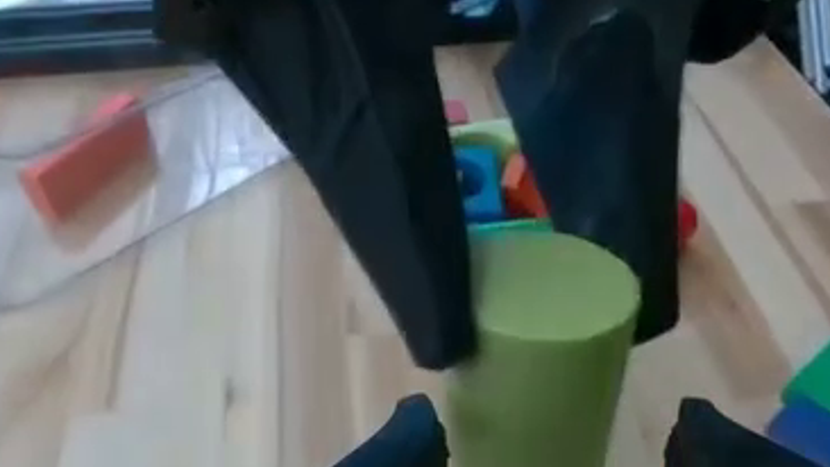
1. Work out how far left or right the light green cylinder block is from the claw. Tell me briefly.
Roughly 0.3 centimeters left.
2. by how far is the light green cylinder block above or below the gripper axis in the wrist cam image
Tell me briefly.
0.5 centimeters up.
